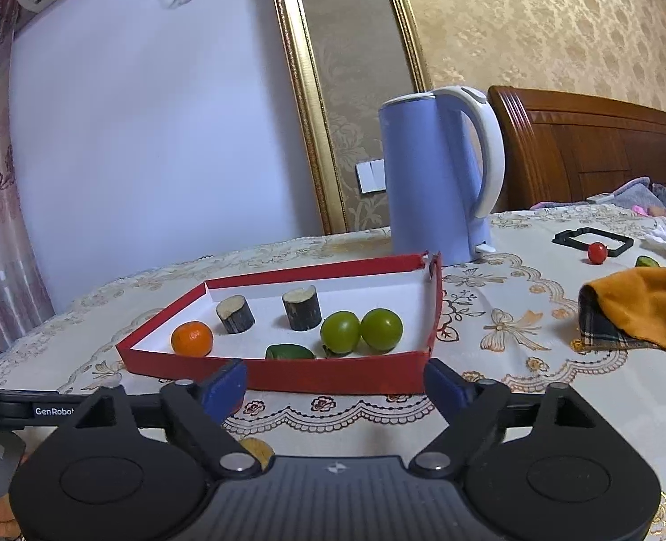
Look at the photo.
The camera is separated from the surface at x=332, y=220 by 96.6 cm.
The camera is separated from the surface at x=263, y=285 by 43.5 cm.
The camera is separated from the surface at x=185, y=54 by 87.9 cm.
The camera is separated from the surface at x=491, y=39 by 88.2 cm.
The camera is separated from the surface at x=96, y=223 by 101.0 cm.
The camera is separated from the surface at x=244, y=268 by 61.6 cm.
